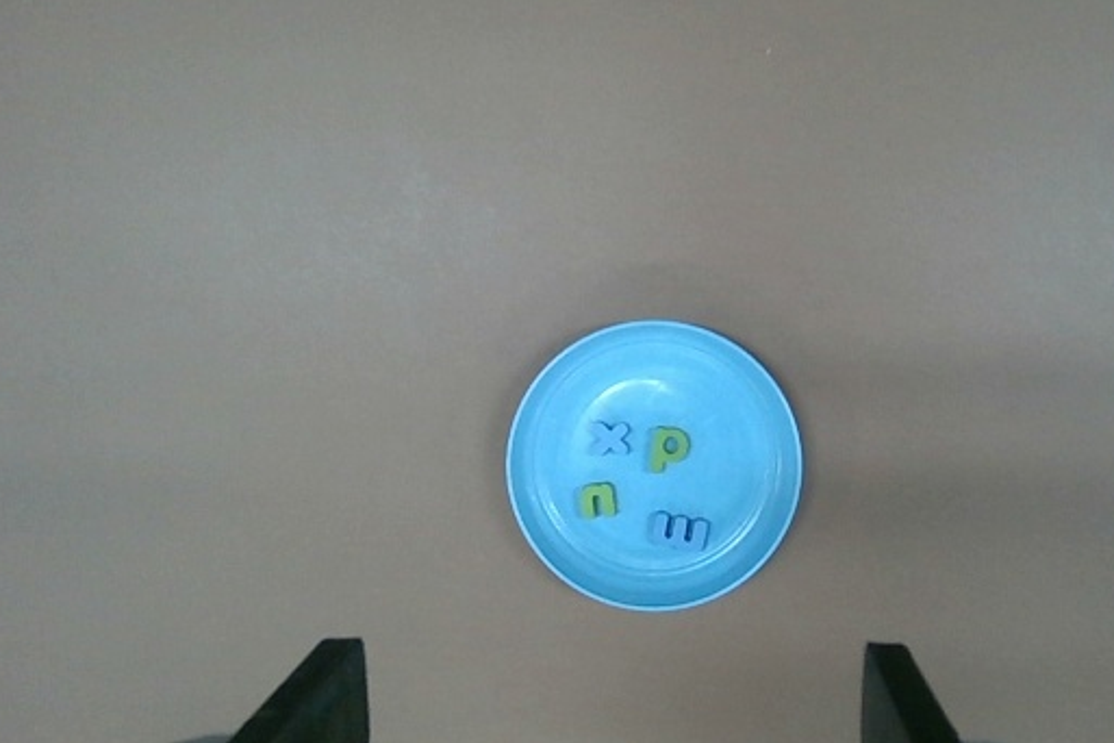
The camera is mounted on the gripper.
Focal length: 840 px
What does the blue plate seen at (663, 374) measure across? Round it.

20 centimetres

How far back from the lens is the blue plate seen at (663, 374)? Round it.

59 centimetres

